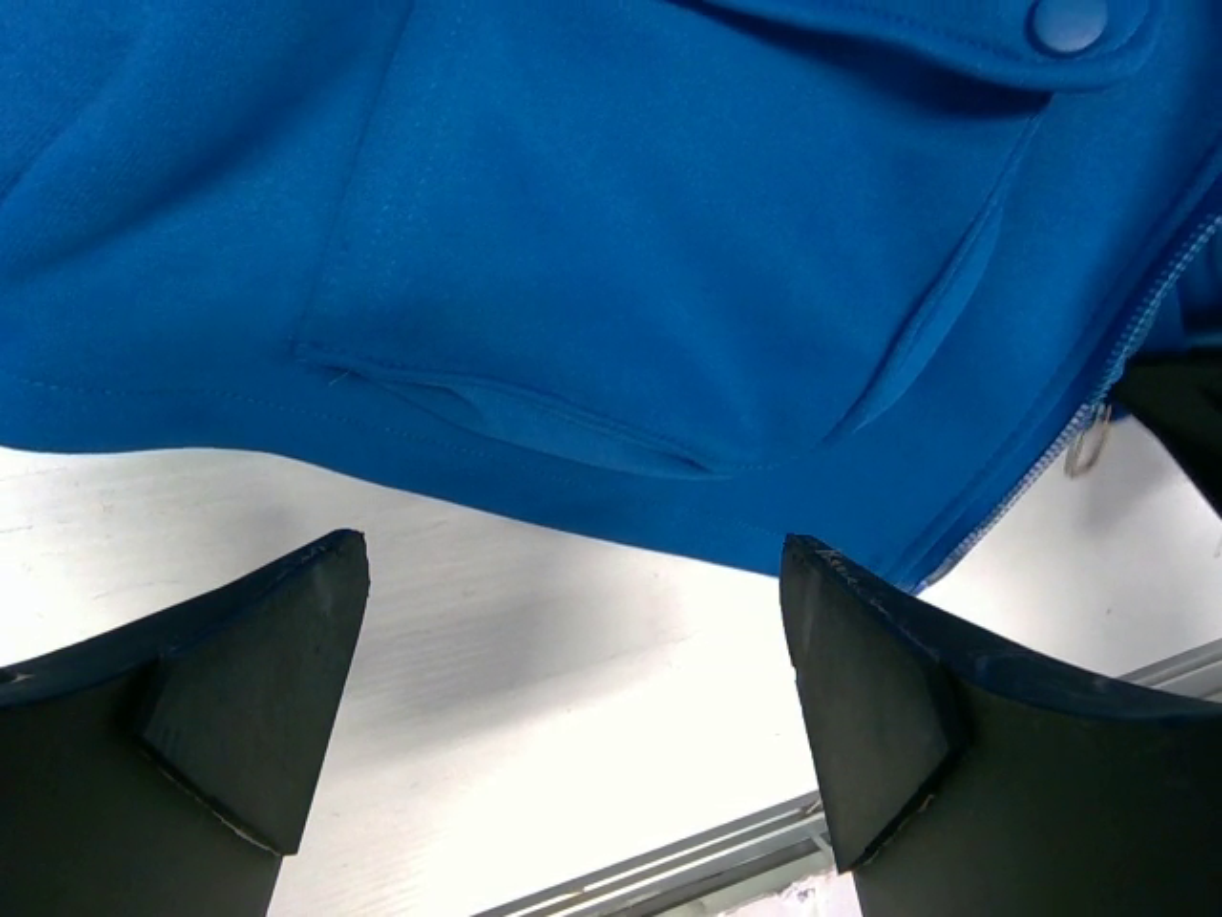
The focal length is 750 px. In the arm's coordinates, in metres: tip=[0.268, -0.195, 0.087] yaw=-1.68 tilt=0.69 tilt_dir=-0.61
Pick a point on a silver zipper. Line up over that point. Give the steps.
Silver zipper: pixel (1127, 344)
Where the gripper would land: (490, 459)
Offset right in the picture ≈ 0.161 m
Offset up in the picture ≈ 0.032 m
Picture right, in the arm's axes = (cos(yaw), sin(yaw)) = (cos(-1.68), sin(-1.68)) = (-0.109, -0.994)
Picture up, in the arm's axes = (-sin(yaw), cos(yaw)) = (0.994, -0.109)
Move = offset right × picture right + offset up × picture up = 0.161 × (-0.109, -0.994) + 0.032 × (0.994, -0.109) = (0.014, -0.164) m
Target = tip + move = (0.268, -0.195) + (0.014, -0.164) = (0.282, -0.359) m
Length of the move = √(0.014² + (-0.164)²) = 0.165 m
Lined up before moving (within 0.02 m)? 0.165 ≥ 0.02, so no
